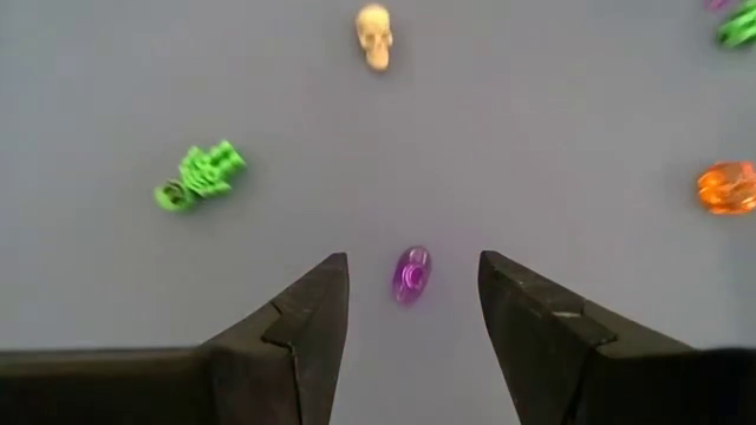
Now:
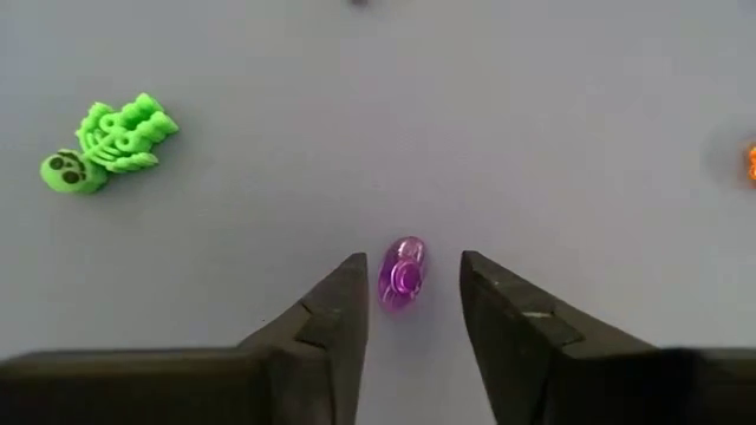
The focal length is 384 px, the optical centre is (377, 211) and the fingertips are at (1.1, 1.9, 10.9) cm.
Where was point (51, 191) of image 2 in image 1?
[160, 210]
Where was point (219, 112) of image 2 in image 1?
[276, 153]
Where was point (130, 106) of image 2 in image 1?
[215, 149]
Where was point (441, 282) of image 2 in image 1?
[443, 282]
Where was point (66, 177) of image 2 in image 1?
[173, 199]
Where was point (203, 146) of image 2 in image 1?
[266, 179]
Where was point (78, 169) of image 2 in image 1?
[180, 194]
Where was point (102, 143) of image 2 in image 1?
[196, 175]
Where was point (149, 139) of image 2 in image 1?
[228, 173]
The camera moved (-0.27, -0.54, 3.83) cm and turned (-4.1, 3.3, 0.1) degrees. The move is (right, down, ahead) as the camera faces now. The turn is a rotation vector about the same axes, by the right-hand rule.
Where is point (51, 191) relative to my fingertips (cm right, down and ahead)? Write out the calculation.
In image 1: (160, 210)
Lens distortion: small
Without the rotation = (160, 210) rotated by (4.1, -3.3, -0.1) degrees = (129, 182)
Parallax in x = 129 - 51 = 78 px
Pixels from centre = 129 - 377 = -248 px
Depth = (focal length * move right - pixels from centre * move ahead) / parallax = (384 * (-0.27) - (-248) * 3.83) / 78 = (-103.68 - (-949.84)) / 78 = 846.16 / 78 = 10.8 cm
Right of the camera = (x - centre x) * depth / focal length = (51 - 377) * 10.8 / 384 = -9.2 cm
Down from the camera = (y - centre y) * depth / focal length = (191 - 211) * 10.8 / 384 = -0.6 cm
From the fingertips = (right, down, depth) - fingertips = (-9.2, -0.6, 10.8) - (1.1, 1.9, 10.9) = (-10.3, -2.5, -0.1) cm
Between the fingers? no
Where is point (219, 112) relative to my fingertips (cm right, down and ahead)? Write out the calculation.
In image 1: (276, 153)
Lens distortion: small
Without the rotation = (276, 153) rotated by (4.1, -3.3, -0.1) degrees = (250, 123)
Parallax in x = 250 - 219 = 31 px
Pixels from centre = 250 - 377 = -127 px
Depth = (focal length * move right - pixels from centre * move ahead) / parallax = (384 * (-0.27) - (-127) * 3.83) / 31 = (-103.68 - (-486.41)) / 31 = 382.73 / 31 = 12.3 cm
Right of the camera = (x - centre x) * depth / focal length = (219 - 377) * 12.3 / 384 = -5.1 cm
Down from the camera = (y - centre y) * depth / focal length = (112 - 211) * 12.3 / 384 = -3.2 cm
From the fingertips = (right, down, depth) - fingertips = (-5.1, -3.2, 12.3) - (1.1, 1.9, 10.9) = (-6.2, -5.1, 1.4) cm
Between the fingers? no
